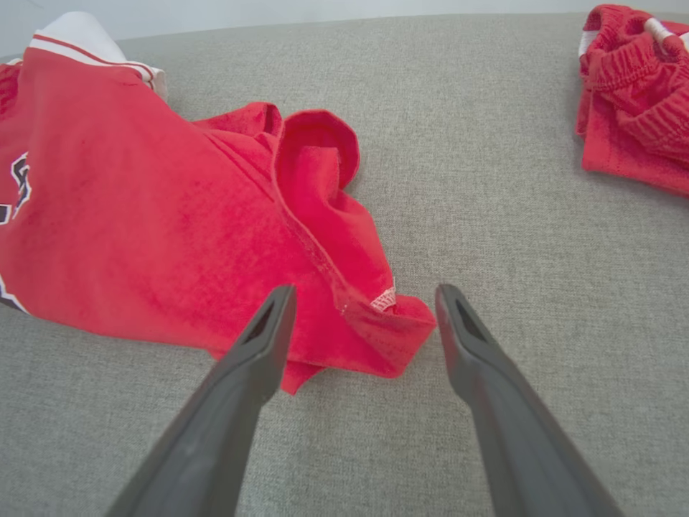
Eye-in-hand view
real distance the spot at pixel (326,47) to the spot at pixel (243,426): 31cm
more distant: the spot at pixel (243,426) or the spot at pixel (335,456): The spot at pixel (335,456)
est. distance the spot at pixel (629,405) to the spot at pixel (599,263): 6cm
the spot at pixel (629,405) camera depth: 13cm
Distance (the spot at pixel (320,345), the spot at pixel (660,365)): 14cm
depth at the spot at pixel (326,47): 30cm
distance from camera to the spot at pixel (320,345): 14cm
